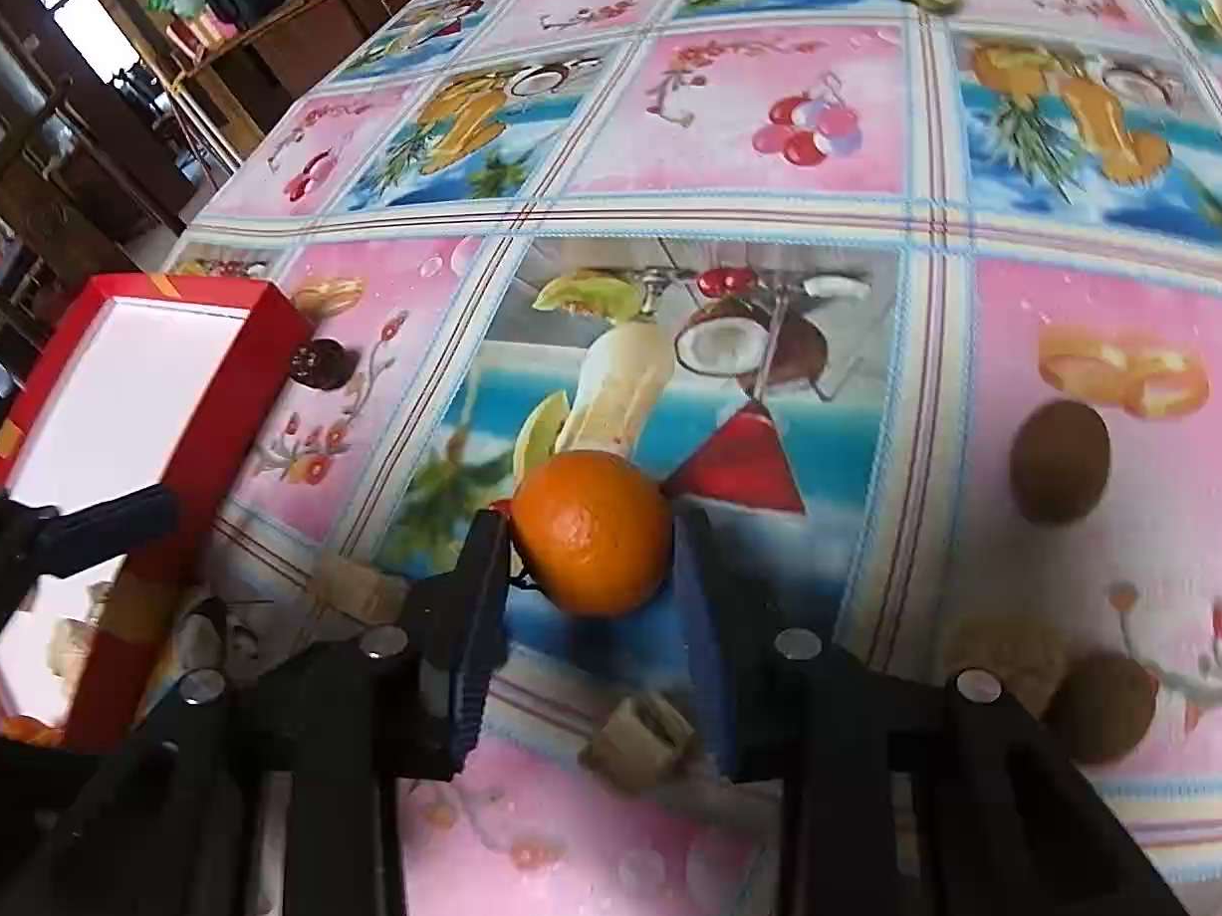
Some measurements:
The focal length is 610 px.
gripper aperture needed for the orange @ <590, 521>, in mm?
30 millimeters.
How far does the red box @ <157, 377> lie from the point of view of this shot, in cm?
26.3 centimeters.
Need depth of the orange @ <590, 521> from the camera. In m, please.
0.112 meters.
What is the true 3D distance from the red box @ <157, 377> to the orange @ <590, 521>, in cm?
27.1 centimeters.
